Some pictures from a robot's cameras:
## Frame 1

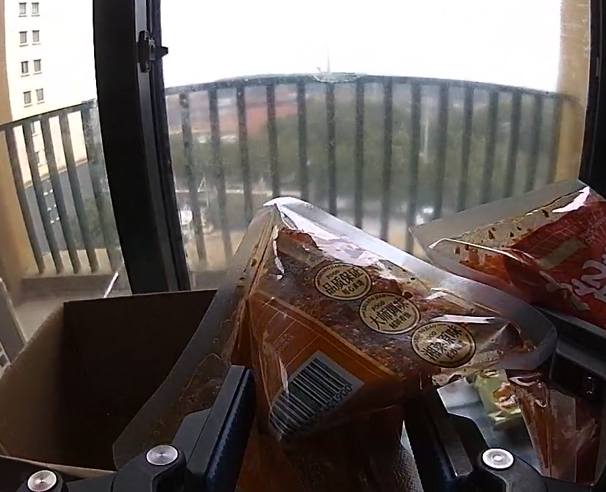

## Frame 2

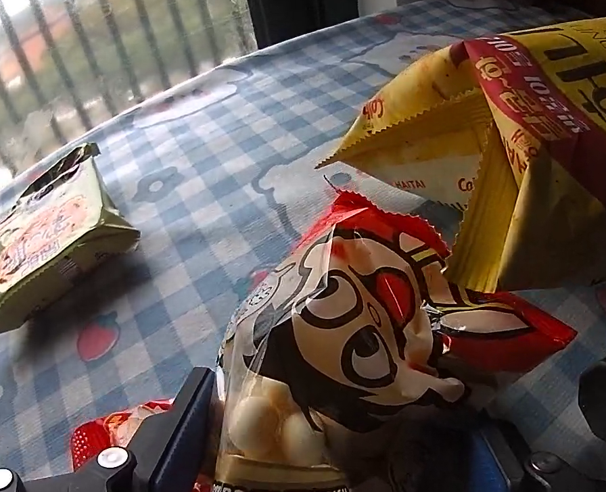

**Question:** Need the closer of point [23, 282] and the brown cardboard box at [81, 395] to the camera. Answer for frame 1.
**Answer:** brown cardboard box at [81, 395]

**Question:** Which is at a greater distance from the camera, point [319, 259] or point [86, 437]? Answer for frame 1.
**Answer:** point [86, 437]

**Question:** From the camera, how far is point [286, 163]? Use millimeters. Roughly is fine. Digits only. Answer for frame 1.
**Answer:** 644

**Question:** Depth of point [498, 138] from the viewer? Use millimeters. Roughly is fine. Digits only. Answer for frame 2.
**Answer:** 90

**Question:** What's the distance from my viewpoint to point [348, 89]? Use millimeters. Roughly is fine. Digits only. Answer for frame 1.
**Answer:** 596

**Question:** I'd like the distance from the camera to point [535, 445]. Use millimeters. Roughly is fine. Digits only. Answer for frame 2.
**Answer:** 102

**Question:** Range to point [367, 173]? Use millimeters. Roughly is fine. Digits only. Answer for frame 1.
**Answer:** 655

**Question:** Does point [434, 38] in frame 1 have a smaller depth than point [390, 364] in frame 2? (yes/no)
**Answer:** no

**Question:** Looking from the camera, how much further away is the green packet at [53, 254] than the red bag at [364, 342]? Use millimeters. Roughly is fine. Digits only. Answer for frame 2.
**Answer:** 85

